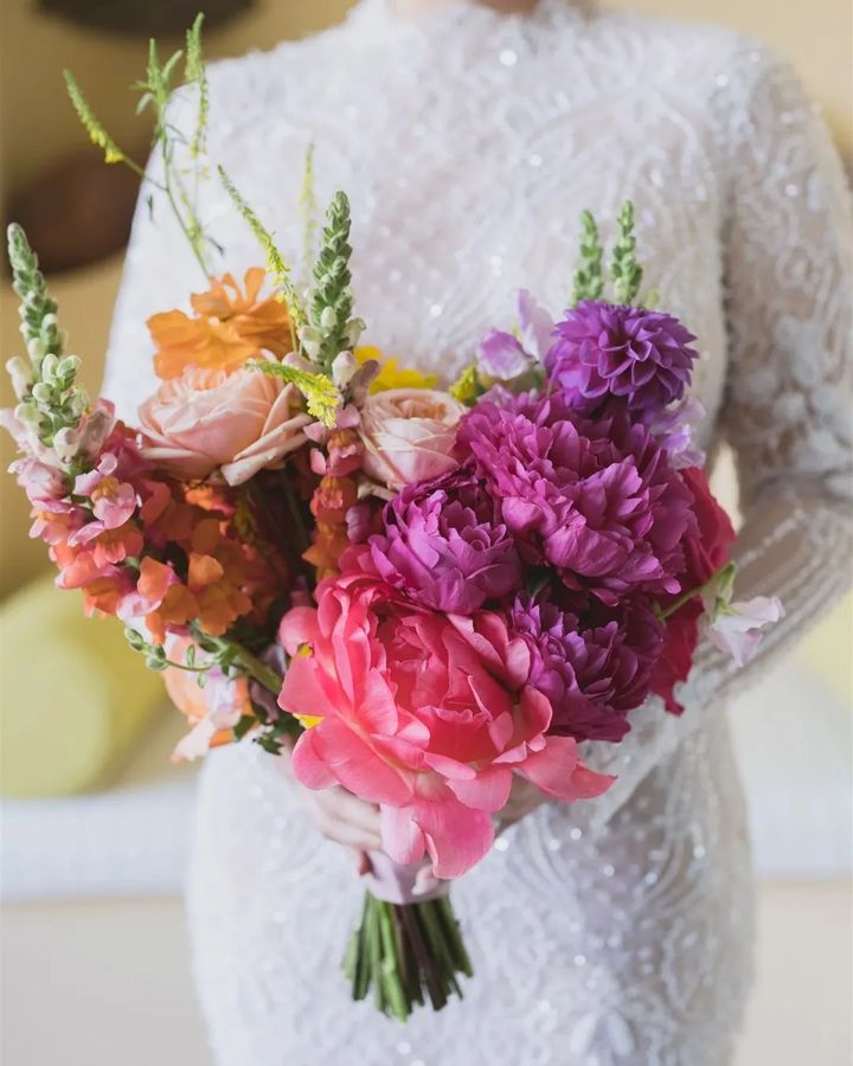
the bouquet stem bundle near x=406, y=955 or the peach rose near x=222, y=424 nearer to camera Should be the peach rose.
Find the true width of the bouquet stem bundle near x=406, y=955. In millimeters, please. Something like 63 millimeters.
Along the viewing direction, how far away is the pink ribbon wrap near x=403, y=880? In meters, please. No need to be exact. Maybe 0.85 meters.
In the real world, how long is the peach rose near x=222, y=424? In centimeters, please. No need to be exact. Best guess, 7 centimeters.
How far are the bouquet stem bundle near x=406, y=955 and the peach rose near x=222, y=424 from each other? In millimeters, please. Estimated: 362 millimeters.
